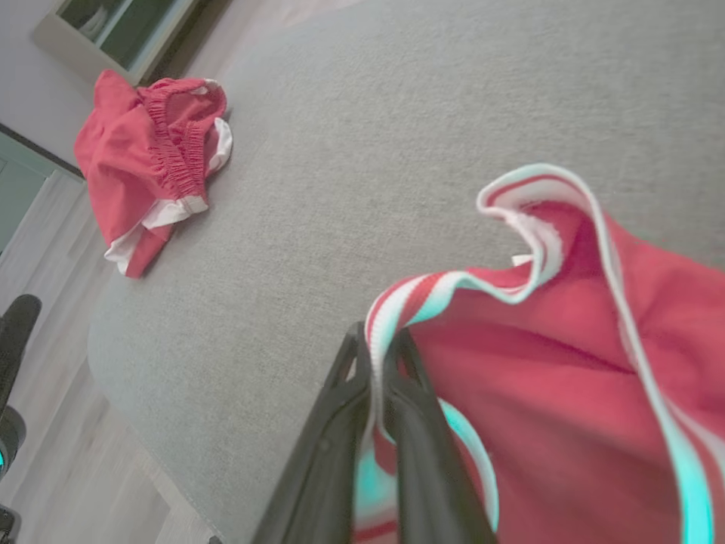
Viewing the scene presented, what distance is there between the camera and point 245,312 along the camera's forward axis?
10.50 inches

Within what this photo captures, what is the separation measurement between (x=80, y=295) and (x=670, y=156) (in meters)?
1.733

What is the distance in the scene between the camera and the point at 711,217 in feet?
0.430

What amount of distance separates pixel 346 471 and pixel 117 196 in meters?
0.374

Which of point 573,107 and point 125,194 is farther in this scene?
point 125,194

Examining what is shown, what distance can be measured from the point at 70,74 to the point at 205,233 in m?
2.061

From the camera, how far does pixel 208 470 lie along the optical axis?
0.810 ft

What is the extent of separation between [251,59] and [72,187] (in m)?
2.021

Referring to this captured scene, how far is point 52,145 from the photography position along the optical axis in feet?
5.809

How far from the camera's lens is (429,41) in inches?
10.96

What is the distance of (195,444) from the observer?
0.857ft

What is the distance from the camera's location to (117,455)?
35.34 inches

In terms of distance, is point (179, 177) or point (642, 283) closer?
point (642, 283)

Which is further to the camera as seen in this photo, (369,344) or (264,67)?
(264,67)

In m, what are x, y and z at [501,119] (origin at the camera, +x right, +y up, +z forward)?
(0.075, 0.082, 0.205)

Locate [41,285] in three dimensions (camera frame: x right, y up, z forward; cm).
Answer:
(-145.3, -6.0, 168.8)

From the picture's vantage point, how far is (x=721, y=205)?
0.131 meters
